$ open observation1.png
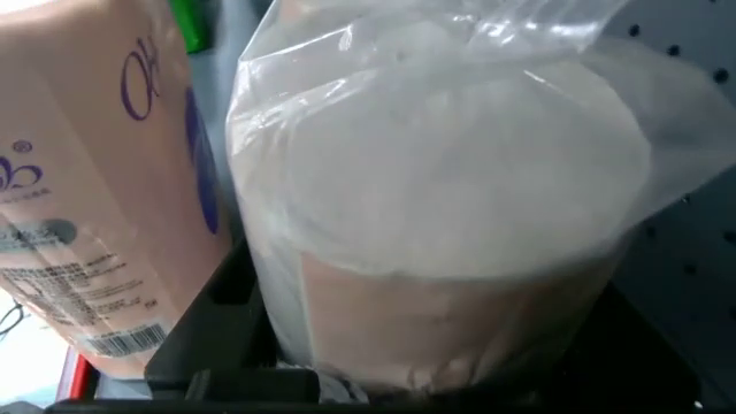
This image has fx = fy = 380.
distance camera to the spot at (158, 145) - 131 millimetres
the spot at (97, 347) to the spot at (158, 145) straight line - 100 millimetres
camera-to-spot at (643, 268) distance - 211 millimetres
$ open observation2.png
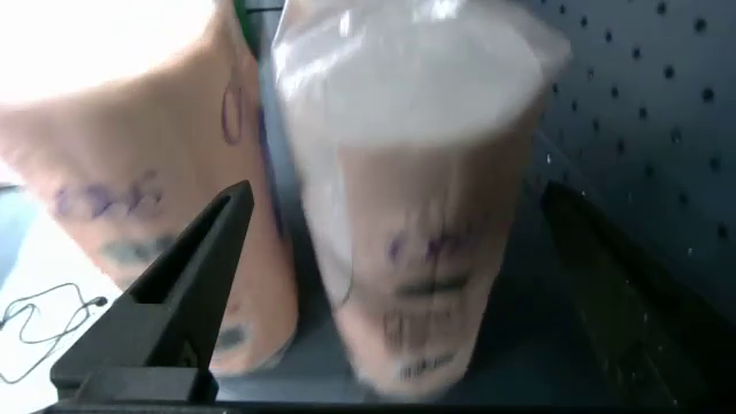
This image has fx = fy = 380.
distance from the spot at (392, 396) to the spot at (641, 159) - 206 millimetres
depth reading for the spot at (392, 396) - 206 millimetres
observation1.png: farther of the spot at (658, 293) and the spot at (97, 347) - the spot at (658, 293)
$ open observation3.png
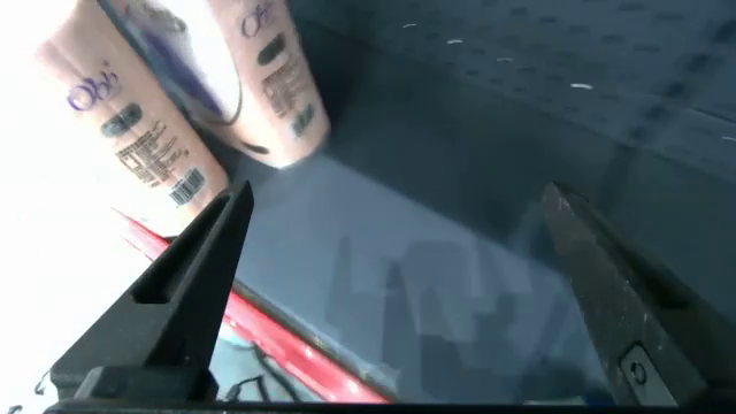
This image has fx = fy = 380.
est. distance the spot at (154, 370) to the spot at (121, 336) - 12 millimetres
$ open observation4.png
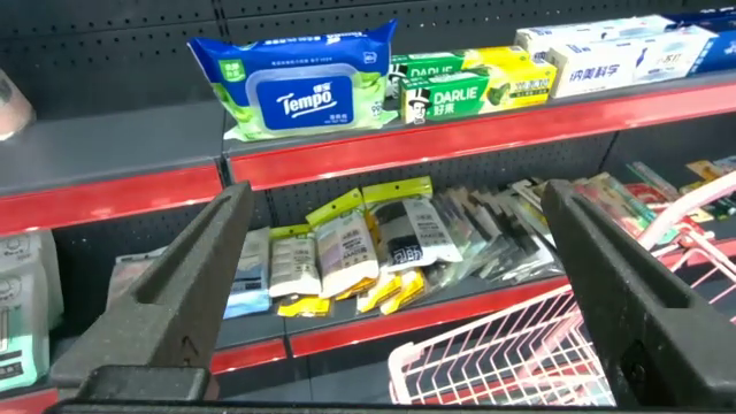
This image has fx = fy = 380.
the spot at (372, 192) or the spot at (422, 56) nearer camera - the spot at (422, 56)
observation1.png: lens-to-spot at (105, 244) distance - 128 millimetres
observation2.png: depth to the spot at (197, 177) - 128 millimetres
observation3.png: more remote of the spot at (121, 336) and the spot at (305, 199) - the spot at (305, 199)
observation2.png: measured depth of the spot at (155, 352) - 69 millimetres
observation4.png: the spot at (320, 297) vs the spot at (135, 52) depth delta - 220 millimetres
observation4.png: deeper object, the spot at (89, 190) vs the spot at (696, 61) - the spot at (696, 61)
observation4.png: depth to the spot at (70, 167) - 408 millimetres
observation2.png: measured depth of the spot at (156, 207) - 126 millimetres
